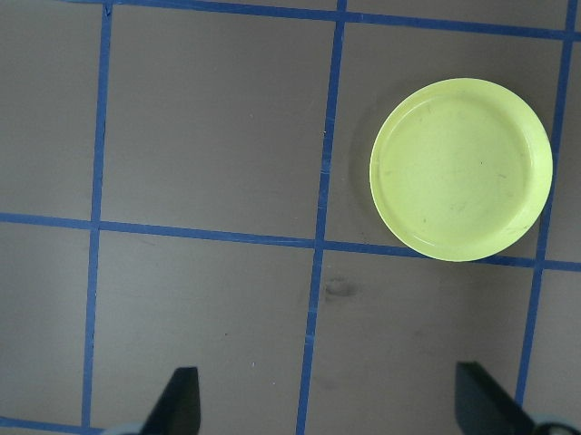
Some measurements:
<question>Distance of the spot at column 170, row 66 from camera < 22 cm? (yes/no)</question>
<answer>No</answer>
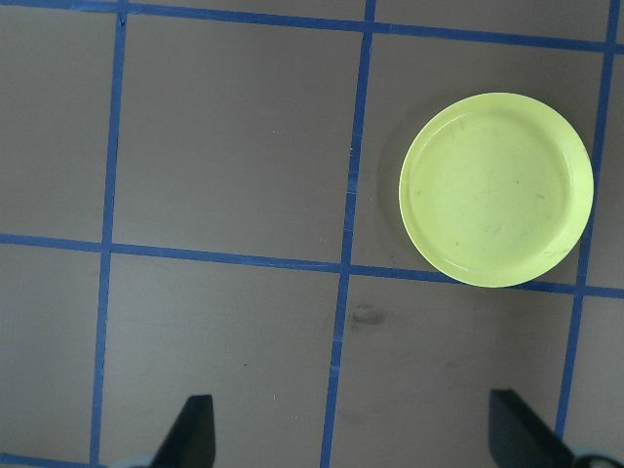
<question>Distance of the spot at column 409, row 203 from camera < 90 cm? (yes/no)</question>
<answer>Yes</answer>
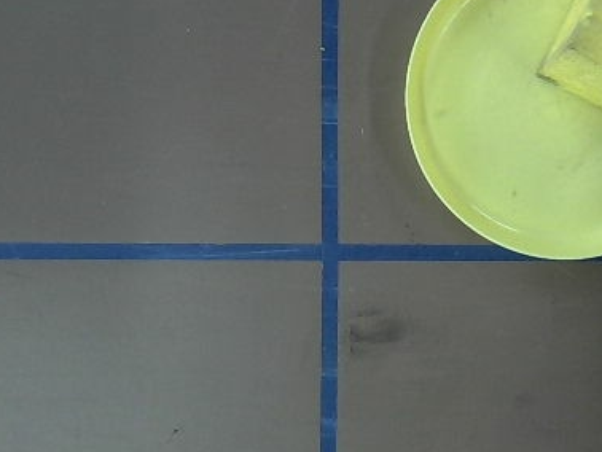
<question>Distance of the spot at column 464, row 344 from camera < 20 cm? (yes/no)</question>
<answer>No</answer>
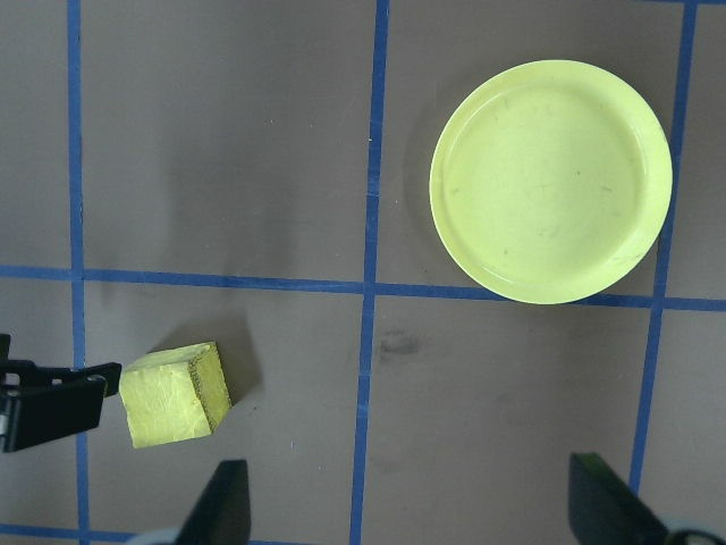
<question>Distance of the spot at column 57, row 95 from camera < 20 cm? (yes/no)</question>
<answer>No</answer>
